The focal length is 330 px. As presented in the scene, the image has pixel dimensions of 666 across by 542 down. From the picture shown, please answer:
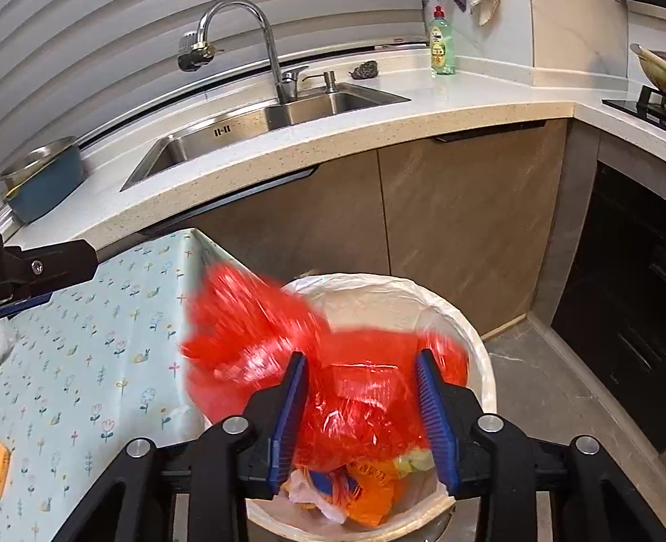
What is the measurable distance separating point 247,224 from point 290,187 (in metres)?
0.092

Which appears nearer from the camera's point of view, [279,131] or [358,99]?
[279,131]

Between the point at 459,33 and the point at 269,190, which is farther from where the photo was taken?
the point at 459,33

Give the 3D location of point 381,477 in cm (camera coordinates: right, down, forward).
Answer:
(4.5, 20.9, 29.2)

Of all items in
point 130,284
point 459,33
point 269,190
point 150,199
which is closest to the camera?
point 130,284

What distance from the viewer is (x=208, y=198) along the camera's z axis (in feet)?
1.523

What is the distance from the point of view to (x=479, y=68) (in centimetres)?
79.3

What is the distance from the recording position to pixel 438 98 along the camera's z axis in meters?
0.579

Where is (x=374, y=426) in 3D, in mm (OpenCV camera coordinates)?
(15, 59, 117)

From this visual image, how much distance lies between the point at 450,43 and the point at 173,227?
0.877 m

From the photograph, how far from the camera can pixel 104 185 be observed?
59.7cm

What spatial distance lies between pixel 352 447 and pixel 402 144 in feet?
1.662

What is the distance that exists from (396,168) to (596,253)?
1.926 feet

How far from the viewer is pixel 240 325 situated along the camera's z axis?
5.79 inches

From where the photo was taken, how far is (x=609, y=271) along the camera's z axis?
63.0cm

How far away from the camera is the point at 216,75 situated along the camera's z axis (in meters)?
0.860

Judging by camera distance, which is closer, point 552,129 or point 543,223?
point 552,129

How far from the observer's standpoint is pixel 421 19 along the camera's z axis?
2.988ft

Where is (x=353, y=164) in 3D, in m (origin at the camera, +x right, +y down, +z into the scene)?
(0.031, -0.172, 0.522)

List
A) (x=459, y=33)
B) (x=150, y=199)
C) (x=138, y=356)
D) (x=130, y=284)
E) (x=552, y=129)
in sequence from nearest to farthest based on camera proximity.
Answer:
(x=138, y=356) → (x=130, y=284) → (x=150, y=199) → (x=552, y=129) → (x=459, y=33)

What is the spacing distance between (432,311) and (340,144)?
11.98 inches

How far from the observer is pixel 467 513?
64.6 cm

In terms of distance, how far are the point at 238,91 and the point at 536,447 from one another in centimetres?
104.7
